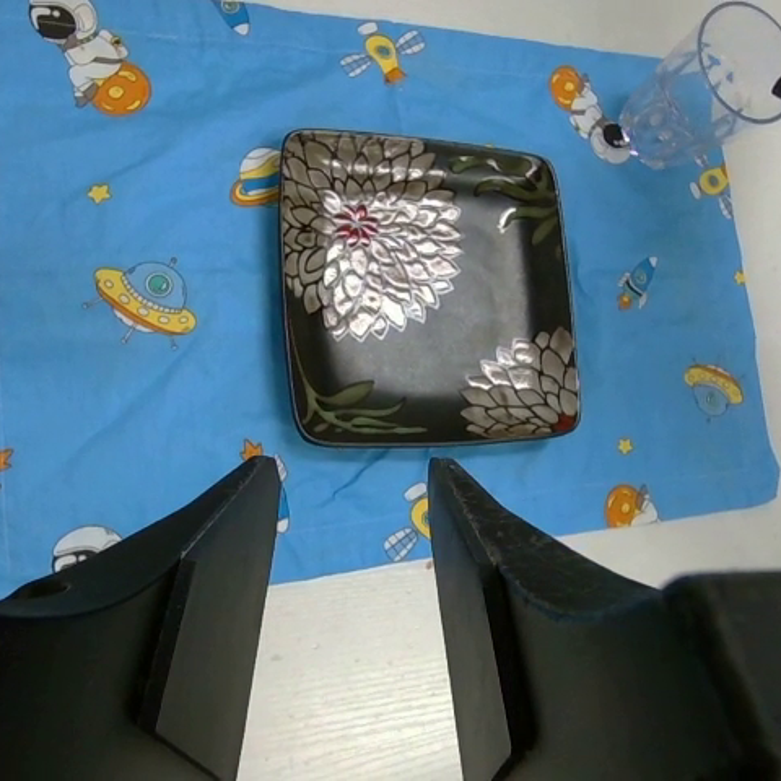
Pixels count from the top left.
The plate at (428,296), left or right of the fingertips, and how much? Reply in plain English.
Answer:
It comes to 42 millimeters to the right.
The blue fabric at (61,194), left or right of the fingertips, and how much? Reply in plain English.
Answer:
It comes to 167 millimeters to the left.
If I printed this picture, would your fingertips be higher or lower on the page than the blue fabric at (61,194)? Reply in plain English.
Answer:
In the picture, the fingertips appear lower than the blue fabric at (61,194).
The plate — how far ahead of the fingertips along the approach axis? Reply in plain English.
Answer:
Close to 225 millimeters.
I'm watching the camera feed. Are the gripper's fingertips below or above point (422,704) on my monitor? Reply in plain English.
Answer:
In the camera image, the gripper's fingertips are above point (422,704).
